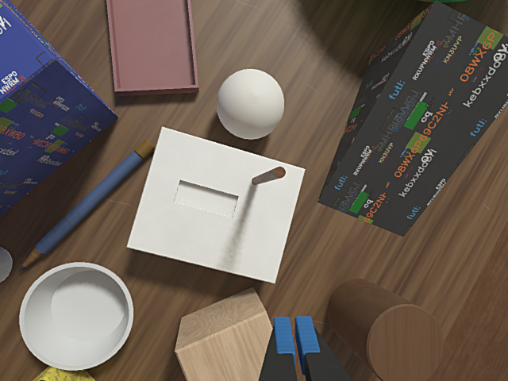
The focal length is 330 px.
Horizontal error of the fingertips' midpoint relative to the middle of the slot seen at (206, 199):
4.6 centimetres
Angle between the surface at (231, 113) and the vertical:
39 degrees
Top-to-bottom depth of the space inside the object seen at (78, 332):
1.9 centimetres
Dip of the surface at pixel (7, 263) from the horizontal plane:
1 degree
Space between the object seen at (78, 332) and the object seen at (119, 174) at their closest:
1.5 centimetres
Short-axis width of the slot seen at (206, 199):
1.4 centimetres
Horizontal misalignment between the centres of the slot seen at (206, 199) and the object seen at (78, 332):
10.1 centimetres
